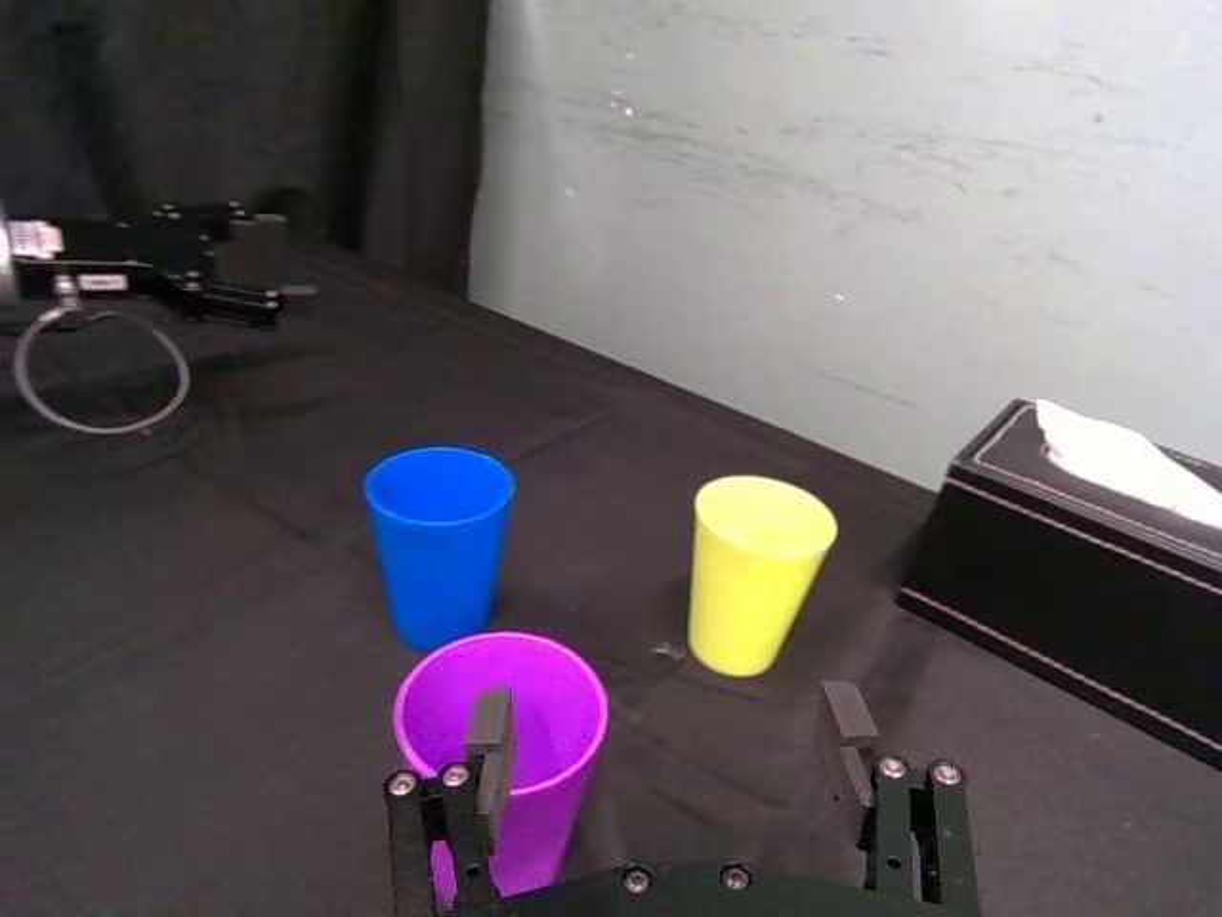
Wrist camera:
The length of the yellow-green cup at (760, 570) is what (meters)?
0.095 meters
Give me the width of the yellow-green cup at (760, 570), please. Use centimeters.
5.5 centimeters
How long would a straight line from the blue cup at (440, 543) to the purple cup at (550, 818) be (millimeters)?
129 millimeters
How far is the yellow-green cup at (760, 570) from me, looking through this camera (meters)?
0.320 meters
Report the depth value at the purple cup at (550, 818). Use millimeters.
221 millimeters
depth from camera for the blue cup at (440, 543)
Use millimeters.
313 millimeters
